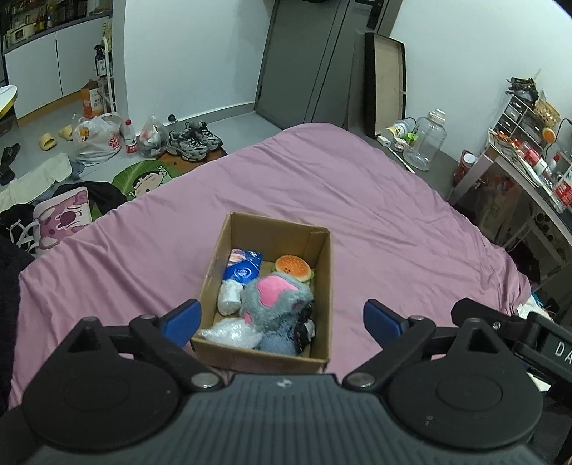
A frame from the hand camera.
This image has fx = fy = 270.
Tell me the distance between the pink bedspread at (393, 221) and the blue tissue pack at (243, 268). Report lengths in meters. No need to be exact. 0.37
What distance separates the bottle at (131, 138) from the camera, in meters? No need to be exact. 1.16
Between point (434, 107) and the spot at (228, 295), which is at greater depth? point (434, 107)
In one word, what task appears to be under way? Packing
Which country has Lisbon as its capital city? Portugal
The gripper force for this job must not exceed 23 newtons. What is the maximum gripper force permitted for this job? 23 newtons
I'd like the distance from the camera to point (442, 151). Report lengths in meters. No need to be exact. 1.04
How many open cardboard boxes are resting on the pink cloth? One box
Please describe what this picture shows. An open cardboard box holding assorted small items sits on a pink cloth between two black gripper arms, with a cluttered room in the background.
